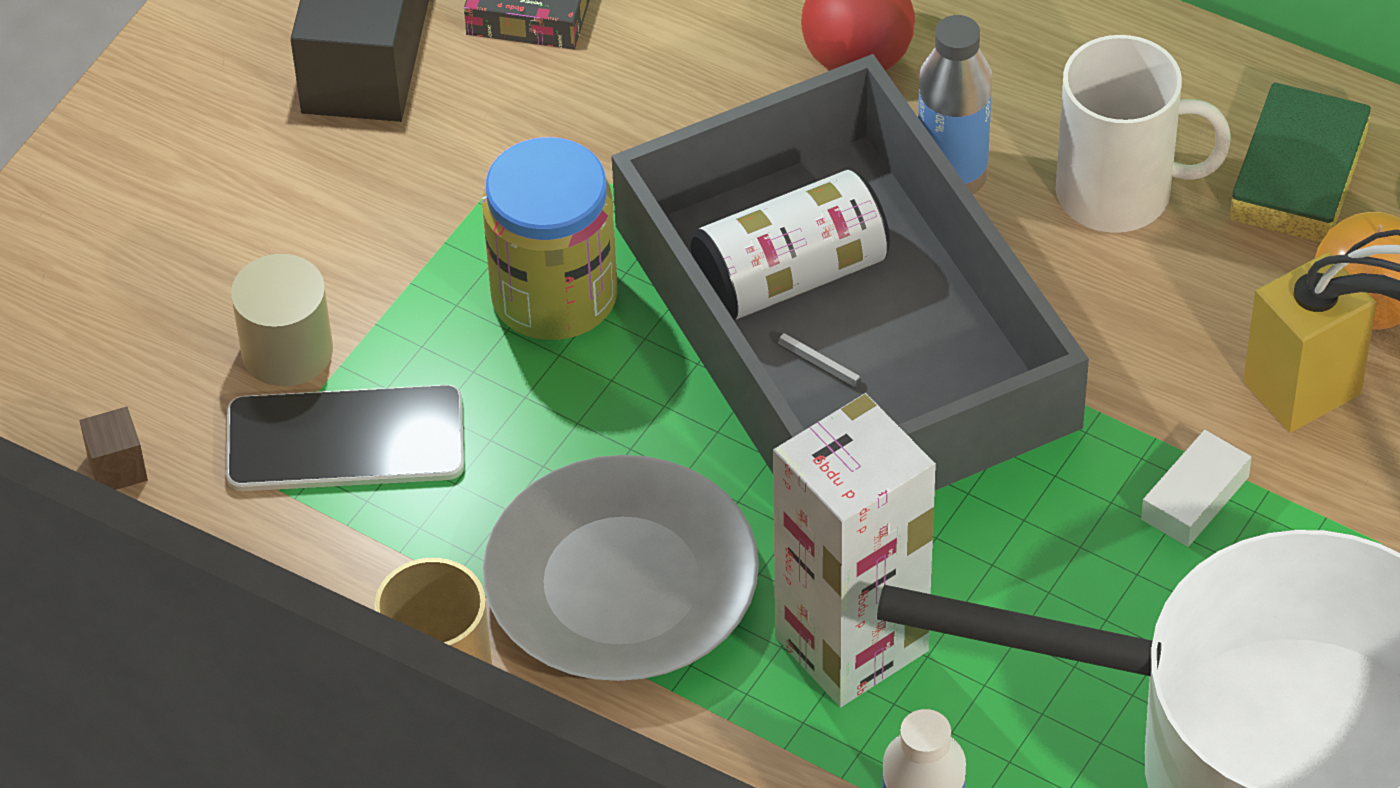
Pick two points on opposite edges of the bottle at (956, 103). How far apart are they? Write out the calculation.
Real size: about 4.8 cm
Opposite edges: (919, 102), (990, 105)
Apparent size = sqrt((990 - 919)^2 + (105 - 102)^2) = 71 px
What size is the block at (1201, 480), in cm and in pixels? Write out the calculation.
Real size: about 7.6 cm
Opposite edges: (1160, 529), (1232, 446)
Apparent size = sqrt((1232 - 1160)^2 + (529 - 446)^2) = 110 px
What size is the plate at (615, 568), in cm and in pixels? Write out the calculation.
Real size: about 17.7 cm
Opposite edges: (483, 568), (757, 568)
Apparent size = 757 - 483 = 274 px
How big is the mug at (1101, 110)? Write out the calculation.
Real size: about 11.9 cm
Opposite edges: (1065, 66), (1169, 194)
Apparent size = sqrt((1169 - 1065)^2 + (194 - 66)^2) = 165 px
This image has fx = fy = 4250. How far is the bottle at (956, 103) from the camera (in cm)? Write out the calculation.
Distance = focal length * real size / apparent size = 4250 * 4.8 / 71 = 287.3 cm
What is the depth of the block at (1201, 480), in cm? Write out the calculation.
Distance = focal length * real size / apparent size = 4250 * 7.6 / 110 = 293.6 cm
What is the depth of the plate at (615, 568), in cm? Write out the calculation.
Distance = focal length * real size / apparent size = 4250 * 17.7 / 274 = 274.5 cm
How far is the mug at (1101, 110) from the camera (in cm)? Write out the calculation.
Distance = focal length * real size / apparent size = 4250 * 11.9 / 165 = 306.5 cm
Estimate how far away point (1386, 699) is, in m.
2.679
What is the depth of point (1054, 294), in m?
2.890
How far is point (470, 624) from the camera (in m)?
2.667
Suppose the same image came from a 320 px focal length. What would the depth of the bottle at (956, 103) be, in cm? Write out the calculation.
Distance = focal length * real size / apparent size = 320 * 4.8 / 71 = 21.6 cm
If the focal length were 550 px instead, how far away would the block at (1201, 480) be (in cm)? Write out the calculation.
Distance = focal length * real size / apparent size = 550 * 7.6 / 110 = 38.0 cm
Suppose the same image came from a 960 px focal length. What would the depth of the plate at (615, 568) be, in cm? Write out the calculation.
Distance = focal length * real size / apparent size = 960 * 17.7 / 274 = 62.0 cm
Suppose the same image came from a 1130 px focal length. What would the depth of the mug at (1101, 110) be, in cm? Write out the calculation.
Distance = focal length * real size / apparent size = 1130 * 11.9 / 165 = 81.5 cm
